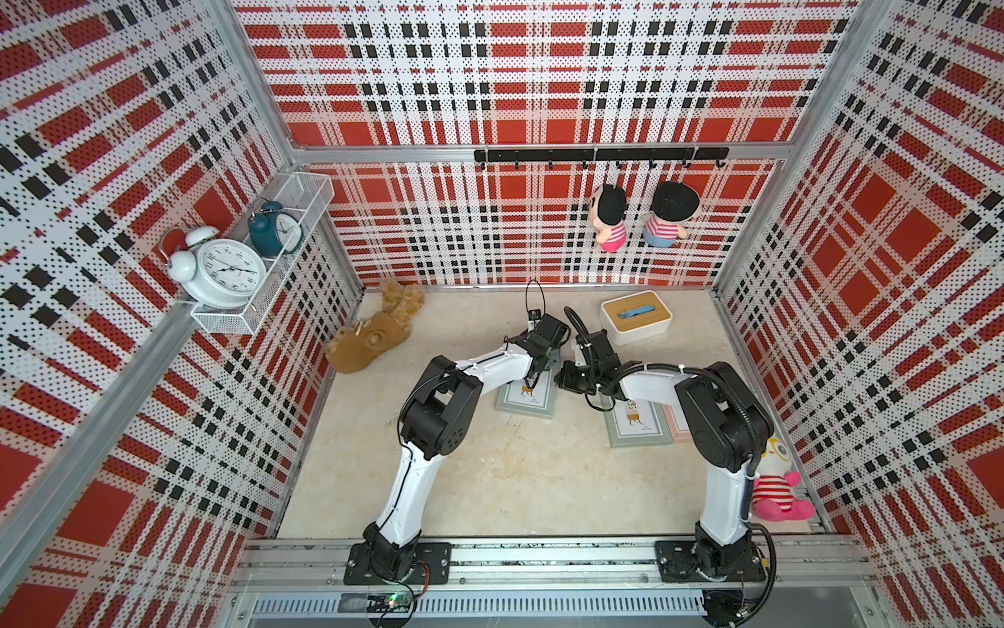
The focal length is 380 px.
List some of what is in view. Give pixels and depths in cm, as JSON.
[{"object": "doll with pink clothes", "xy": [607, 215], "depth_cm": 95.1}, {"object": "doll with blue clothes", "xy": [664, 223], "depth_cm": 99.0}]
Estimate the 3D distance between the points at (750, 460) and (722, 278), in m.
0.813
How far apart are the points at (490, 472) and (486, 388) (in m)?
0.333
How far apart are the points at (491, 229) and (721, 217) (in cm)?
65.6
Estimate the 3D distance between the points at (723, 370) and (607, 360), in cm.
27.2
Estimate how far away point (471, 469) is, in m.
0.879
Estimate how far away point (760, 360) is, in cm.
108.9
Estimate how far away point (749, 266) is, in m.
1.138
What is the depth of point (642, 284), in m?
1.283
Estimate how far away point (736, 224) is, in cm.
110.1
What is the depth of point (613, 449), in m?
0.902
